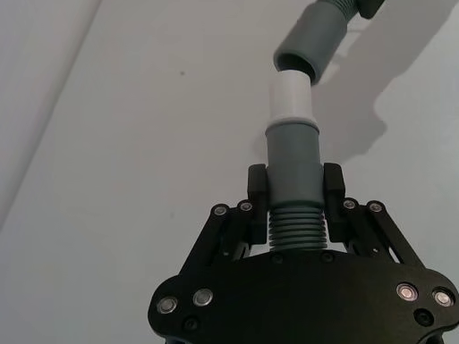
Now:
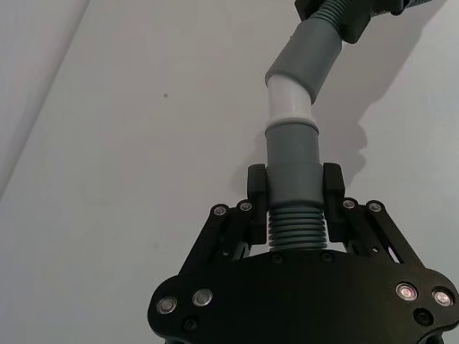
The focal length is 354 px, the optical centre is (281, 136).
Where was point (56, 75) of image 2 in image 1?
[77, 62]
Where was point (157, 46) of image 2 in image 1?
[174, 33]
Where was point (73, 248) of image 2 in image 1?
[96, 226]
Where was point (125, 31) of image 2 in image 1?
[142, 19]
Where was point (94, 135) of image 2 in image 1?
[113, 119]
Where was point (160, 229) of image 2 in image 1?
[177, 209]
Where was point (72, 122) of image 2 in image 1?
[93, 107]
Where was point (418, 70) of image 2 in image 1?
[431, 55]
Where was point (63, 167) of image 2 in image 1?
[85, 150]
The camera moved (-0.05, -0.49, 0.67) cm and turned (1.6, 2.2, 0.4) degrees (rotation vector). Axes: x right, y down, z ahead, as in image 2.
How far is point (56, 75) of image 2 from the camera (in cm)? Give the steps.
Match in image 1: (77, 62)
Lens distortion: small
Corrected for the turn = (77, 62) rotated by (-1.6, -2.2, -0.4) degrees = (59, 72)
Parallax in x = 59 − 56 = 3 px, too small to triangulate
Depth by eye ≈ 39.9 cm
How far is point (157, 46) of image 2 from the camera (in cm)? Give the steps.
Match in image 1: (174, 33)
Lens distortion: small
Corrected for the turn = (174, 33) rotated by (-1.6, -2.2, -0.4) degrees = (159, 43)
Parallax in y = 43 − 46 = -3 px, too small to triangulate
Depth by eye ≈ 40.7 cm
